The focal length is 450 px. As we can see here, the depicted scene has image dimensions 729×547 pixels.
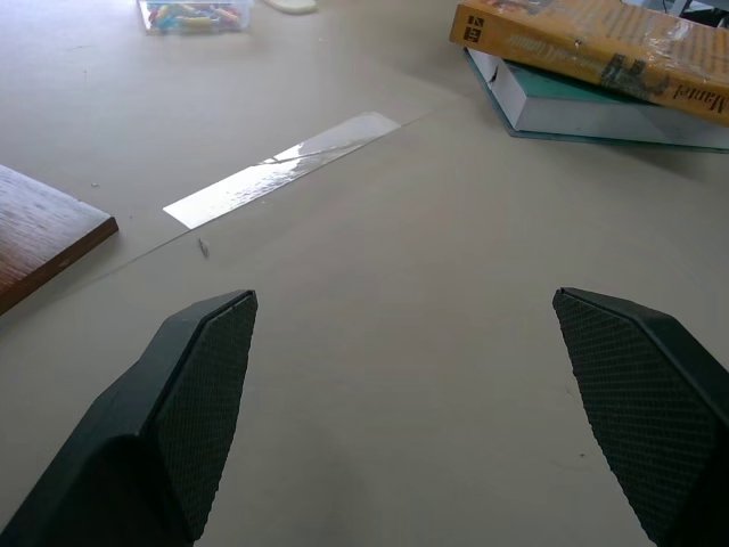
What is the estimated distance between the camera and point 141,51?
1.115 feet

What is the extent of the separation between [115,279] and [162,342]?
0.437 ft

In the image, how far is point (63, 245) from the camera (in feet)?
0.597

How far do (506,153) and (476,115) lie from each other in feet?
0.162

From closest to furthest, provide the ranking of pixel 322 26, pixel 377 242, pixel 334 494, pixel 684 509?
pixel 684 509 < pixel 334 494 < pixel 377 242 < pixel 322 26

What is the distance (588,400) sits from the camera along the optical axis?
8.9 cm

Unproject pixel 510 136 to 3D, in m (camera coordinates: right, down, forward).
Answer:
(0.103, -0.098, 0.315)

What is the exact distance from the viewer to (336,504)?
0.379 ft

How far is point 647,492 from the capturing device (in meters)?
0.071

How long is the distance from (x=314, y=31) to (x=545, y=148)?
0.781ft

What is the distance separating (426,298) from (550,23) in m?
0.264

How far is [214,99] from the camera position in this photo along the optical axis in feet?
0.981

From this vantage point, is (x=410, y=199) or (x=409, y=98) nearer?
(x=410, y=199)

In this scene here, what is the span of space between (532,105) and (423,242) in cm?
17.0

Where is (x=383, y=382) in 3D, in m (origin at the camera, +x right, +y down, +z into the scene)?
(0.007, 0.038, 0.159)

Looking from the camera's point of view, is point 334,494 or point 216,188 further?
point 216,188

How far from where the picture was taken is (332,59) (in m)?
0.366

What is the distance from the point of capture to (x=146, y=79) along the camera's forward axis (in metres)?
0.310

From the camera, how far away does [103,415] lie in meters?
0.060

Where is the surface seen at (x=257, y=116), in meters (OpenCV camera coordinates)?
(-0.068, -0.102, 0.288)

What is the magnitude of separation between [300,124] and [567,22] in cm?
22.3

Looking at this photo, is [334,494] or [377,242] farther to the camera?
[377,242]

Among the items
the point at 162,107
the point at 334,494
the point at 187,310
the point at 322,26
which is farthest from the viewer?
the point at 322,26
